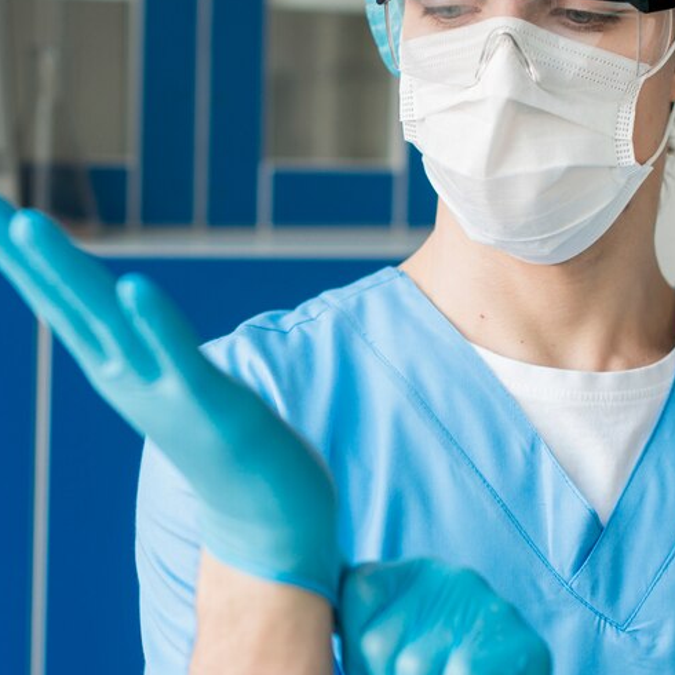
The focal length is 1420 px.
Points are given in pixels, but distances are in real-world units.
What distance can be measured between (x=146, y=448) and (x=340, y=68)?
1.87 m

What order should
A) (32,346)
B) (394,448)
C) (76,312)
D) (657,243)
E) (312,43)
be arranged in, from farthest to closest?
(312,43), (32,346), (657,243), (394,448), (76,312)

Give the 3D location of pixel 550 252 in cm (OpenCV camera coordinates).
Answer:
(18, -7, 119)

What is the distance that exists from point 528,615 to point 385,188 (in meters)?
1.88

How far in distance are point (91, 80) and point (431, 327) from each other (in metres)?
1.68

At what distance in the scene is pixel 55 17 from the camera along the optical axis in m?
2.70

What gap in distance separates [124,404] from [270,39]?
2.17 m

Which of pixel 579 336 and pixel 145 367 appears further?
pixel 579 336

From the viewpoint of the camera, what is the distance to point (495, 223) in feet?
3.83

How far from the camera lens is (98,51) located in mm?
2730

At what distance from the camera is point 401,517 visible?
1123 millimetres

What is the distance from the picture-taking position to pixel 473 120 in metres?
1.16

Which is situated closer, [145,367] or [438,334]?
[145,367]

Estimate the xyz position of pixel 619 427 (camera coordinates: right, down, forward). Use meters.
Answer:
(0.24, 0.08, 1.21)

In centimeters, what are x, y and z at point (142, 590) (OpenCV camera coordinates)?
(-15, 20, 112)

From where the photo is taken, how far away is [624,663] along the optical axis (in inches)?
44.3

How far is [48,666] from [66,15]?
1200 mm

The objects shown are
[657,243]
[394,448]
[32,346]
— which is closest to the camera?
[394,448]

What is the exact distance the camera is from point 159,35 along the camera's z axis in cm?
274

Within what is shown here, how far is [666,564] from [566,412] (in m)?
0.15

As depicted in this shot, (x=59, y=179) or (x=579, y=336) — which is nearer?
(x=579, y=336)

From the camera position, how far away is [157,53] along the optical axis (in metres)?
2.74

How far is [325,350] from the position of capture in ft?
3.87
